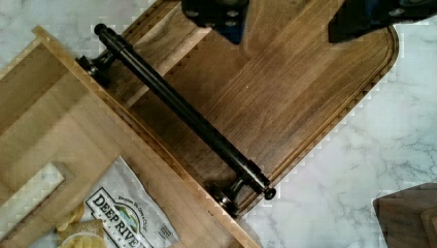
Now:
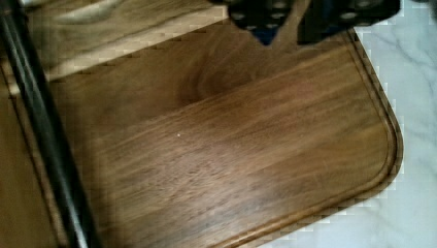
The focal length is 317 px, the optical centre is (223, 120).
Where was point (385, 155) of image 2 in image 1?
[386, 40]
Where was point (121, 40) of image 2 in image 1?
[182, 43]
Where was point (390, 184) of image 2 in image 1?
[397, 56]
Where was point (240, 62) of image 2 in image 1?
[265, 23]
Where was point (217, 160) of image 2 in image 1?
[279, 91]
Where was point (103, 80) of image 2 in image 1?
[183, 73]
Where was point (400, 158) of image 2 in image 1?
[396, 38]
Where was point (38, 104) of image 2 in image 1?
[168, 93]
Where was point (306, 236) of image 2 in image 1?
[358, 114]
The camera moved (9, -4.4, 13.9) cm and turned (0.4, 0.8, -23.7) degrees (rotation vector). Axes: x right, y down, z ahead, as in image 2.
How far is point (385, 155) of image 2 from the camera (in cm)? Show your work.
Same point in image 1: (386, 40)
Lens distortion: small
Without the rotation = (386, 40) rotated by (-0.4, -0.8, 23.7) degrees = (398, 114)
Shift in y = 114 - 155 = -41 px
Pixels from centre = 114 - 120 = -6 px
Depth = (focal length * move down - pixels from centre * move ahead) / shift = (317 * (-4.4) - (-6) * 13.9) / (-41) = (-1394.8 - (-83.4)) / (-41) = -1311.4 / (-41) = 32.0 cm
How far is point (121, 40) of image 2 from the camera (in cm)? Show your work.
Same point in image 1: (182, 43)
Lens distortion: small
Without the rotation = (182, 43) rotated by (-0.4, -0.8, 23.7) degrees = (212, 34)
Shift in x = 212 - 121 = 91 px
Pixels from centre = 212 - 223 = -11 px
Depth = (focal length * move right - pixels from centre * move ahead) / shift = (317 * 9 - (-11) * 13.9) / 91 = (2853 - (-152.9)) / 91 = 3005.9 / 91 = 33.0 cm
